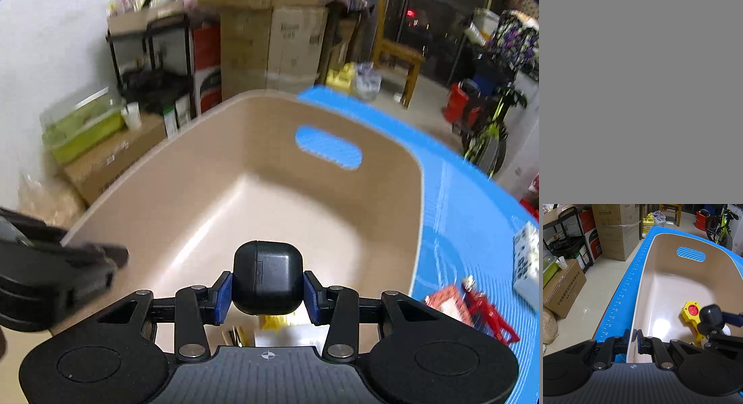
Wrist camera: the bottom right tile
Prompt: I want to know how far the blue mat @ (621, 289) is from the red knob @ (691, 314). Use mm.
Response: 164 millimeters

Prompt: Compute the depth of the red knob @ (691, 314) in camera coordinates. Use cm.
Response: 22.5 centimeters

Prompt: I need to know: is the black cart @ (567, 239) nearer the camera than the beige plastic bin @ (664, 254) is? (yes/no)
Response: No

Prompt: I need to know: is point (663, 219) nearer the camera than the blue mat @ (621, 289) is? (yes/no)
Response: No

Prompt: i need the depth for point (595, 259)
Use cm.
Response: 95.7 centimeters

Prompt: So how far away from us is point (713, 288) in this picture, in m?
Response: 0.276 meters

